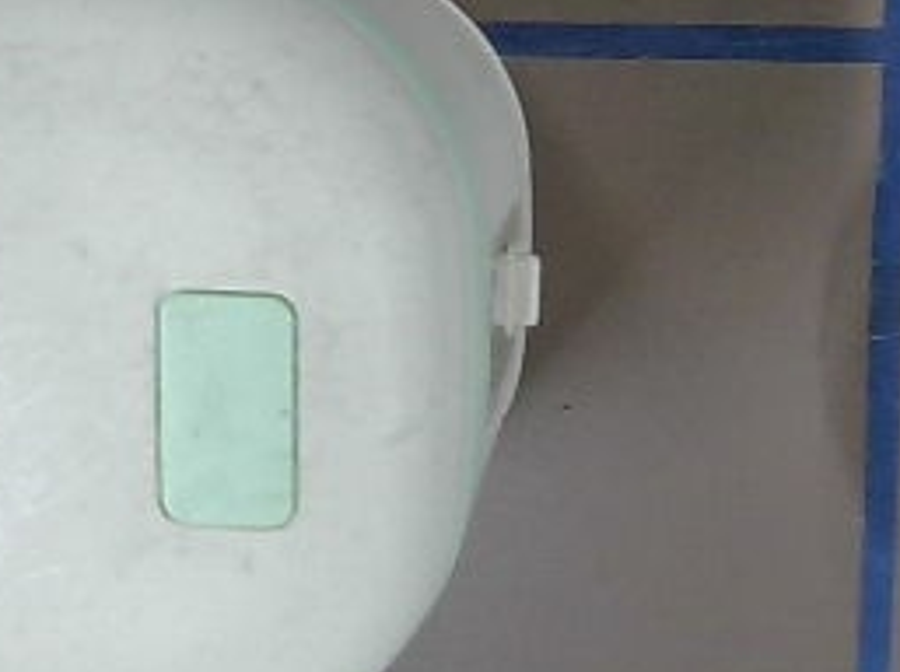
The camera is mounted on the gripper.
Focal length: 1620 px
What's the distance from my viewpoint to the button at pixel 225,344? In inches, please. Approximately 11.6 inches
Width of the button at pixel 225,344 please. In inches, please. Approximately 1.0 inches
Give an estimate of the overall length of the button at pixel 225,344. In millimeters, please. Approximately 44 millimeters
